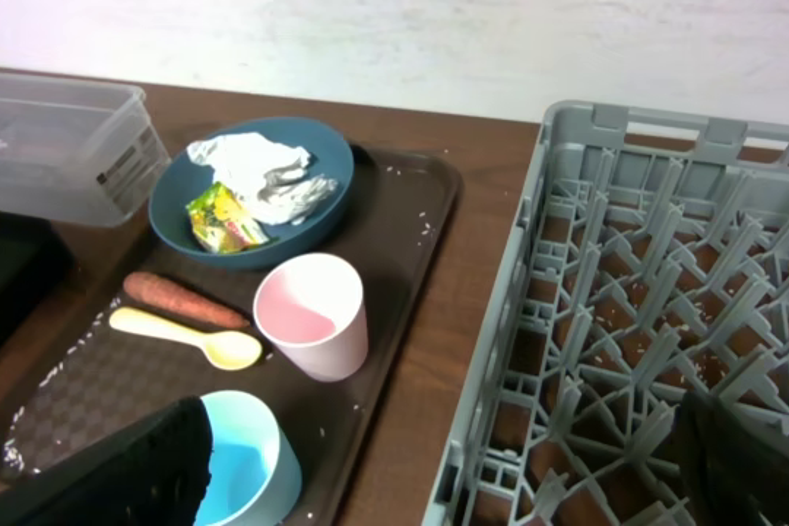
### If something struck the carrot on its right as seen in the photo, would the carrot move toward the edge or the middle of the frame?
the edge

### Seen from in front of a backlit sign showing this photo, does the pink cup appear to the right or left of the carrot?
right

